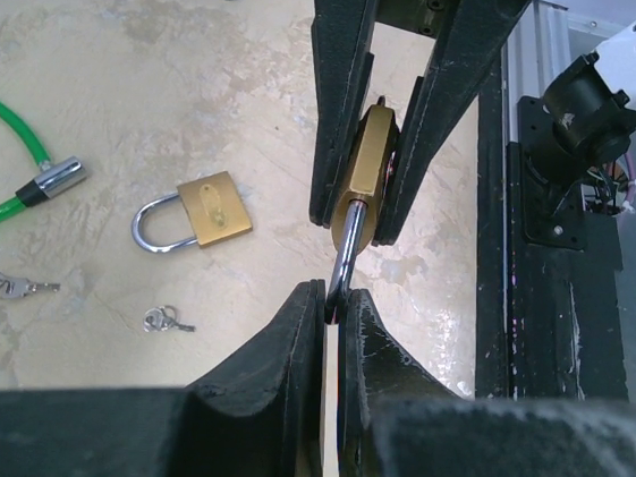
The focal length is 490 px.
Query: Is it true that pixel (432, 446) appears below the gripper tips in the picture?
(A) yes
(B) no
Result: (A)
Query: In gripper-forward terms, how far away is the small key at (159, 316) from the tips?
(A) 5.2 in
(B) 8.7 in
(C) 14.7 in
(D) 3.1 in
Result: (A)
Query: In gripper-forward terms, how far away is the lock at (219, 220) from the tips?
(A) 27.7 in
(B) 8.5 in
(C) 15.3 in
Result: (B)
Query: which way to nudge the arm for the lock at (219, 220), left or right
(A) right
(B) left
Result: (B)
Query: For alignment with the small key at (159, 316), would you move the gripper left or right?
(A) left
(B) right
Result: (A)
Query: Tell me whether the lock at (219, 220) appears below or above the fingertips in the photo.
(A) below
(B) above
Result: (B)
